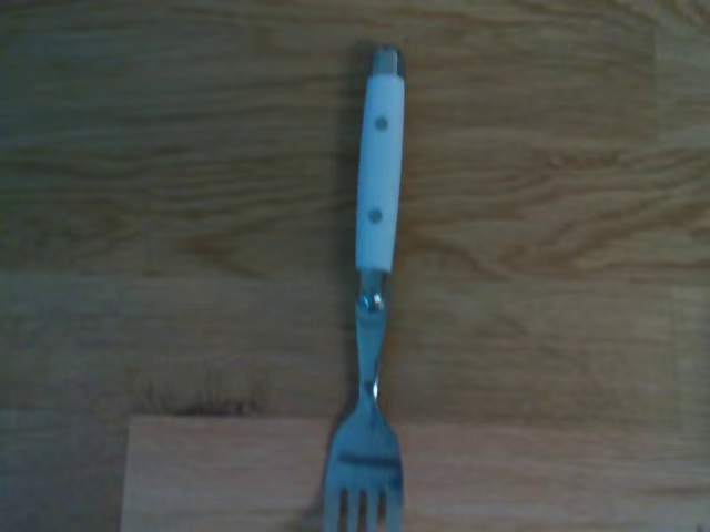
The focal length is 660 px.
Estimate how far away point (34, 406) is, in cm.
25.3
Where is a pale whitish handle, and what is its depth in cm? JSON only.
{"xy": [383, 122], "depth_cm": 25.2}
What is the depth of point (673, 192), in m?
0.255
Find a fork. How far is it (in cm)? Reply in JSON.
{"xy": [363, 473], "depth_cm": 23.9}
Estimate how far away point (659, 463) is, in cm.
23.5
